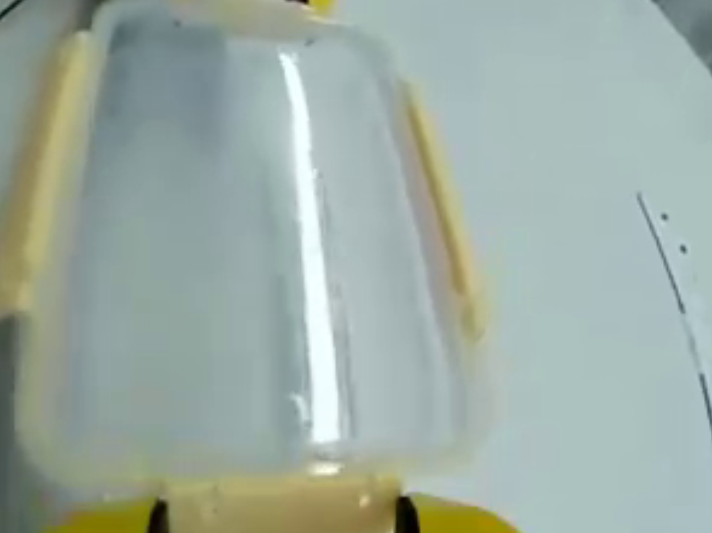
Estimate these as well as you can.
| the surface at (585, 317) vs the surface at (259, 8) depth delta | 0.111m. |
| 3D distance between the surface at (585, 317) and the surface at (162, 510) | 0.303m. |
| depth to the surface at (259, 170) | 0.229m. |
